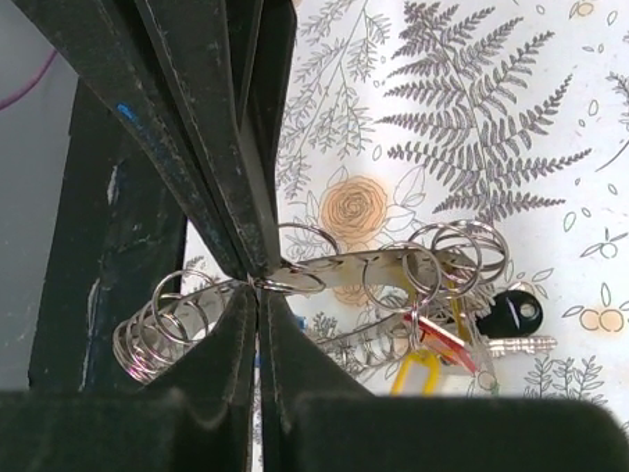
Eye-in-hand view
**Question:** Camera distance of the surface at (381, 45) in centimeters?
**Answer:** Roughly 34 cm.

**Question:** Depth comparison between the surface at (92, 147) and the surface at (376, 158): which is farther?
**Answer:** That would be the surface at (92, 147).

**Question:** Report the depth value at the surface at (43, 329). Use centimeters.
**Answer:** About 38 cm from the camera.

